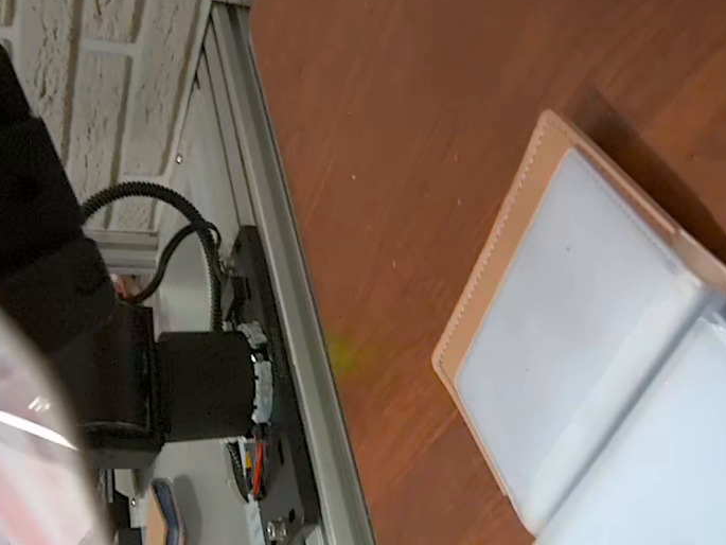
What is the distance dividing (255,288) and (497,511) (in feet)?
0.831

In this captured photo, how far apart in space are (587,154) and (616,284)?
0.132 feet

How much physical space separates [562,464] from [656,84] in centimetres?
10.6

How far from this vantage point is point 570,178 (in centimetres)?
20.5

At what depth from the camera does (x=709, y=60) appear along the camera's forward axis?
0.176 metres

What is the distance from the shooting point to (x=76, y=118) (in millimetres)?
662

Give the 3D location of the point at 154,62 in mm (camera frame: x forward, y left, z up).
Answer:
(634, 180, 171)

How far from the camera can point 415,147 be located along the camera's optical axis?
30.9cm

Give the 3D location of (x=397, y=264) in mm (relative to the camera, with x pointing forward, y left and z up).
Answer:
(322, -16, 3)

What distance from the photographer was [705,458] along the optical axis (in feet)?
0.558

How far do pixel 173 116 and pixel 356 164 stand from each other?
0.380 m

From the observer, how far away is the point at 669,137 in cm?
18.8

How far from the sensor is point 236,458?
1.750 ft

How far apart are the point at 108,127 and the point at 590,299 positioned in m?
0.581

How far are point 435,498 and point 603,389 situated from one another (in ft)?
0.383

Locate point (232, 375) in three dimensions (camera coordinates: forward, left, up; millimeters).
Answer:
(434, 77, -58)

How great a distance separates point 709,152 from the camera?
0.176 metres

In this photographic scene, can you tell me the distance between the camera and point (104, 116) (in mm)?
666
